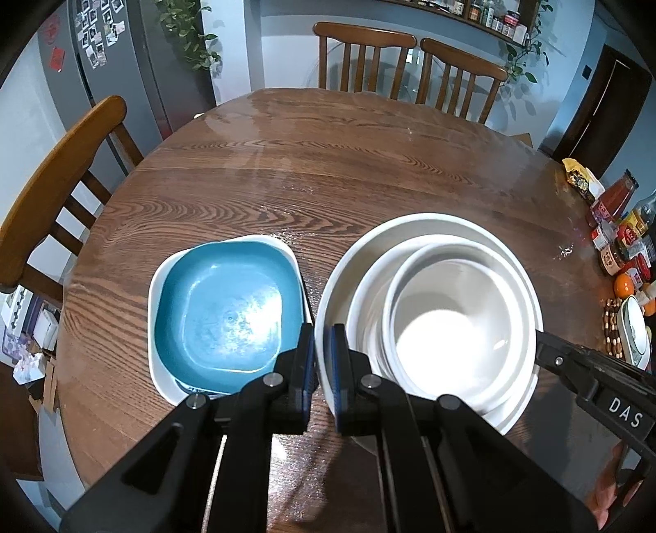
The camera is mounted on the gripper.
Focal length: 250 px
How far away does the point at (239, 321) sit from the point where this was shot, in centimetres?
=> Approximately 20.0 cm.
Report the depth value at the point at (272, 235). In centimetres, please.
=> Roughly 26.2 cm.
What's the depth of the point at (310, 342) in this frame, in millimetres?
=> Maybe 102 mm.
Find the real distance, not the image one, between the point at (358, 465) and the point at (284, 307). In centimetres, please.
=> Close to 14.8 cm.
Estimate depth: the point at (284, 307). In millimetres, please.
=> Roughly 201 mm from the viewpoint.
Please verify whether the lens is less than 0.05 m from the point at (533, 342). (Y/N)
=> N
